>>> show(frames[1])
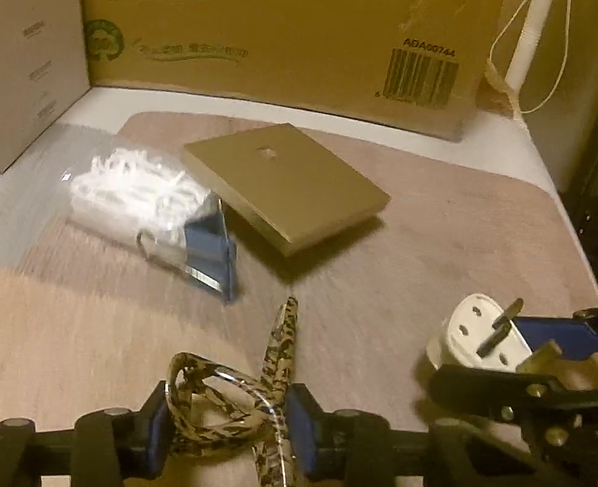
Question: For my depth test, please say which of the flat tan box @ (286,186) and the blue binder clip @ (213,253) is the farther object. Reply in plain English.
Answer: I'd go with the flat tan box.

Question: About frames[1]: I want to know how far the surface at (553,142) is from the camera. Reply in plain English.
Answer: It's roughly 943 mm from the lens.

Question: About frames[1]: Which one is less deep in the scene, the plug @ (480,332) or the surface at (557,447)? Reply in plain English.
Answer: The surface at (557,447), I think.

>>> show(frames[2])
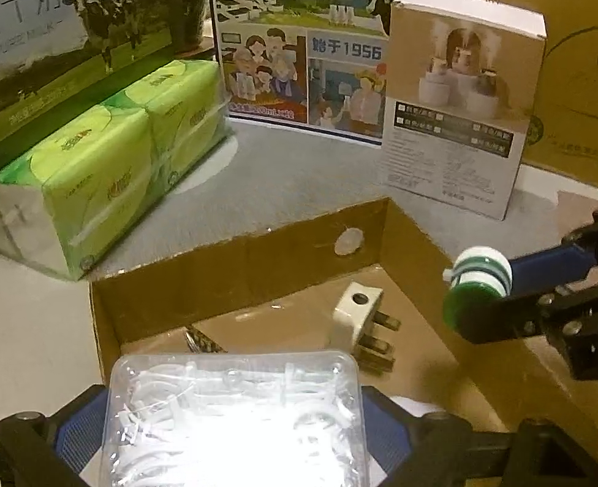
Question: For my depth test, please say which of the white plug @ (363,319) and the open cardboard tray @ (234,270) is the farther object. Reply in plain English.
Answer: The open cardboard tray, I'd say.

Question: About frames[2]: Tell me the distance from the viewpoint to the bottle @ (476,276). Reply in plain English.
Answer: Approximately 190 mm.

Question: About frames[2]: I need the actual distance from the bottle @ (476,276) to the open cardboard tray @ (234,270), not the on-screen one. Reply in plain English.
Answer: Somewhere around 159 mm.

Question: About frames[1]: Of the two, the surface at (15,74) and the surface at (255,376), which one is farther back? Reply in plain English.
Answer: My answer is the surface at (15,74).

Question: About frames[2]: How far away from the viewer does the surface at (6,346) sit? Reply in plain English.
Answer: I'd estimate 287 mm.

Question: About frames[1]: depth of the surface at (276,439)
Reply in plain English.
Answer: I'd say 139 mm.

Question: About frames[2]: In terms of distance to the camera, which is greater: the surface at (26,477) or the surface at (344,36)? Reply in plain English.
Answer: The surface at (344,36) is deeper.

